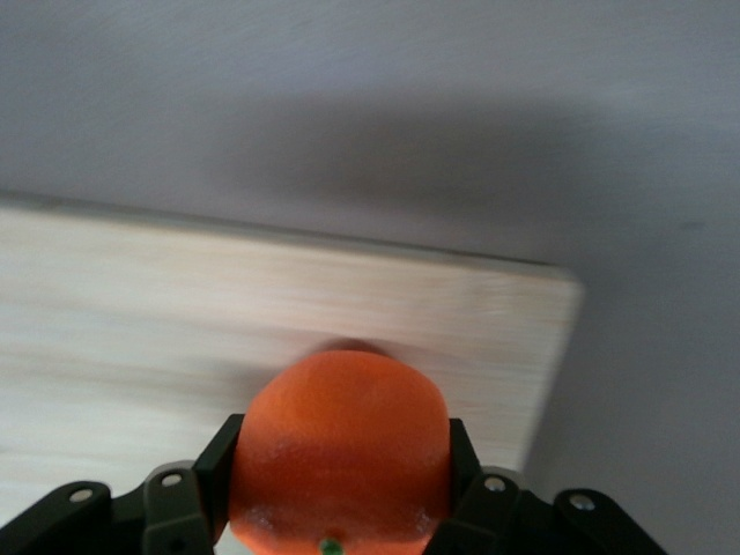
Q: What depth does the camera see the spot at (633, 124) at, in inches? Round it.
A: 6 inches
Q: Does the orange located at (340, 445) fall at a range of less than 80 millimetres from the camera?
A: no
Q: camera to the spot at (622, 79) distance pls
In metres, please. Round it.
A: 0.14 metres
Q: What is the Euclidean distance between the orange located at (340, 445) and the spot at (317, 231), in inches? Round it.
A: 3 inches
